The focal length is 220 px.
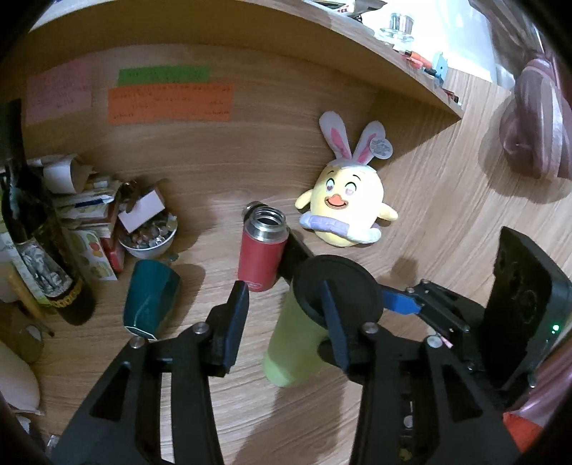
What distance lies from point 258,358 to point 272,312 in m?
0.080

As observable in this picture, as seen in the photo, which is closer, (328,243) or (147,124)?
(147,124)

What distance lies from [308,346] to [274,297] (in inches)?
8.28

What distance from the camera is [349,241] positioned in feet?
1.360

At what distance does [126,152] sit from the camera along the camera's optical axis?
0.270 meters

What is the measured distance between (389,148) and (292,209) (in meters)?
0.267

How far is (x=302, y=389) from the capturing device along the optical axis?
0.731 ft

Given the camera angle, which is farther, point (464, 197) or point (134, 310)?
point (464, 197)

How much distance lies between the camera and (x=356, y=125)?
45.0 centimetres

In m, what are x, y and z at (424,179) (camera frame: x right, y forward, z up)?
(0.272, 0.359, 0.104)

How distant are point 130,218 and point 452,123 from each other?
0.562 metres

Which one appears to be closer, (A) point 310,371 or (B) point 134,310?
(A) point 310,371

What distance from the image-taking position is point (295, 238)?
373 millimetres

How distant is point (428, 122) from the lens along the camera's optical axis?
0.320 meters

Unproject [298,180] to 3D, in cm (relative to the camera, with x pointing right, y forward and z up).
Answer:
(3.0, 49.0, 11.7)

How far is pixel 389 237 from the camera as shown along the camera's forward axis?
457 mm

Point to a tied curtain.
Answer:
(533,125)

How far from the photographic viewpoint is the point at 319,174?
50.2cm
